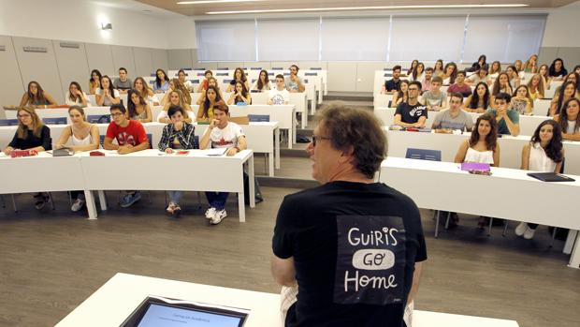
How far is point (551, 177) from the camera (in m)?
2.598
